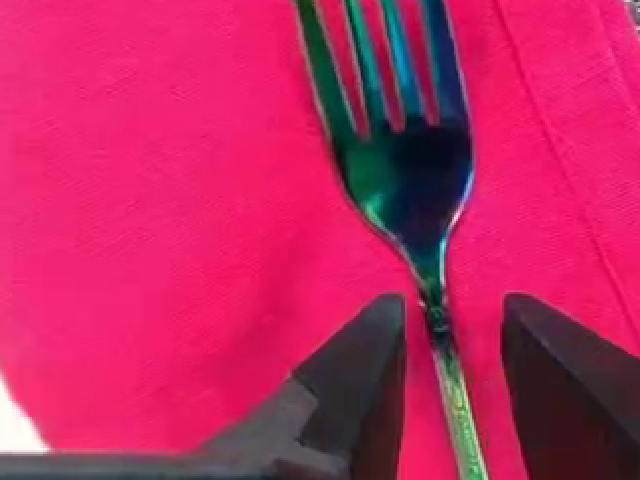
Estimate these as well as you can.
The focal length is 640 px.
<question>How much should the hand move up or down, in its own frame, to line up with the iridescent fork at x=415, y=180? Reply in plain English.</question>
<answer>Looks like 1.0 in up.</answer>
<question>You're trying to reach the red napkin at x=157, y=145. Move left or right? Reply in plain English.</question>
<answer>Left, as far as I can tell.</answer>
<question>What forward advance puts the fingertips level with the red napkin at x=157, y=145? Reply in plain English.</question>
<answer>Still 0.4 in.</answer>
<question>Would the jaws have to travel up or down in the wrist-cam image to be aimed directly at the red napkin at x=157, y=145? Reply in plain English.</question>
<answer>It's up.</answer>
